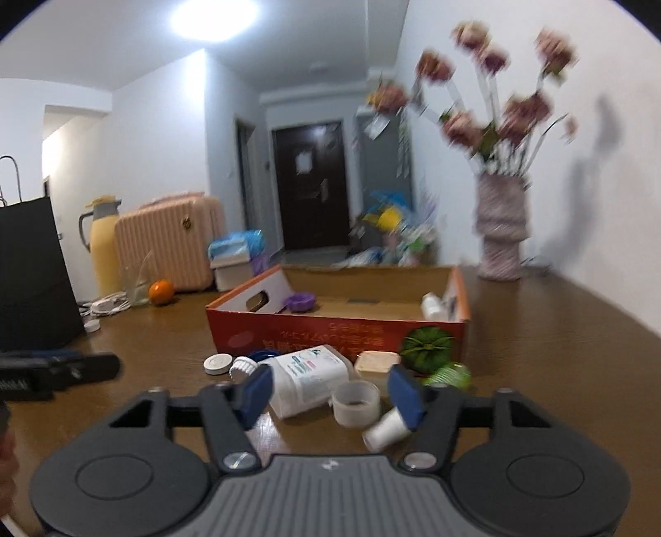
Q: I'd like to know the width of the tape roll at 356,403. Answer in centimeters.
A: 4.3 cm
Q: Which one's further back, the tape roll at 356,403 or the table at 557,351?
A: the table
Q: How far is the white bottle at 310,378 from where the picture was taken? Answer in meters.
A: 0.276 m
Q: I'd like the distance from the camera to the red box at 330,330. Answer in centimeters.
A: 33.7 cm
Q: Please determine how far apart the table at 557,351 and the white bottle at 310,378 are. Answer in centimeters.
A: 32.2 cm
